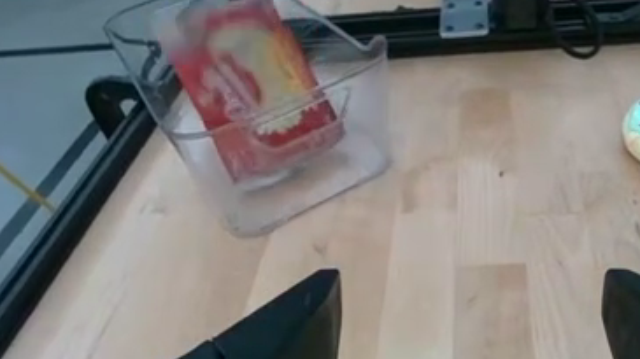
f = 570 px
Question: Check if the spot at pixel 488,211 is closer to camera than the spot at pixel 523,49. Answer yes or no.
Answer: Yes.

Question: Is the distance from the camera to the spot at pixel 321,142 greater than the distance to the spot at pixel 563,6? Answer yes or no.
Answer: No.

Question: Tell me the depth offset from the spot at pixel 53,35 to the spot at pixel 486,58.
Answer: Roughly -2.610 metres.

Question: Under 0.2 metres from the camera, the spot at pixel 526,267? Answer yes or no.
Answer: No.

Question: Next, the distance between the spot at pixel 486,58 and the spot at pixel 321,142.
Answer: Roughly 0.233 metres.

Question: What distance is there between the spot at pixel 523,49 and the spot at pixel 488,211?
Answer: Roughly 0.234 metres.

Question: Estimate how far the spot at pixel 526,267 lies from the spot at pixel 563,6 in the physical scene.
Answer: Roughly 0.341 metres.

